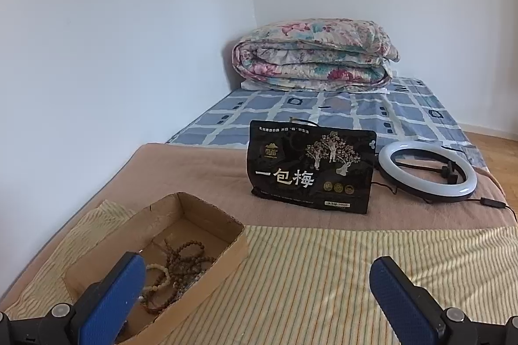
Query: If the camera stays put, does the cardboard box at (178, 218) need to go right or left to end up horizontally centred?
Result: Right.
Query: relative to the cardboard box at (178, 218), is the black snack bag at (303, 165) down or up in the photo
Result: Up.
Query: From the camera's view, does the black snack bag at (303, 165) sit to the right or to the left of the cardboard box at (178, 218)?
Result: Right.
